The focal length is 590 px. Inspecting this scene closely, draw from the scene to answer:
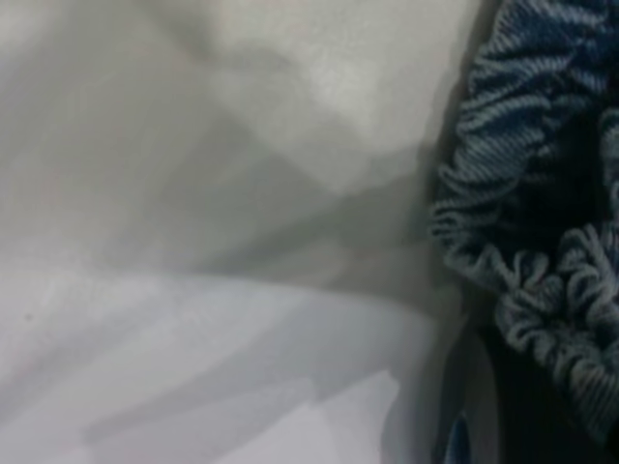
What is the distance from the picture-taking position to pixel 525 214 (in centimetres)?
13.5

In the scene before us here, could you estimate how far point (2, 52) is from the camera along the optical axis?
88mm

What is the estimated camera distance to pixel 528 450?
0.083 m

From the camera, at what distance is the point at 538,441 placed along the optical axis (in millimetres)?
86

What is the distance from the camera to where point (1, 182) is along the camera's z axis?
0.317ft

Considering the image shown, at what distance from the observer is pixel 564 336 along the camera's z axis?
11.8 centimetres
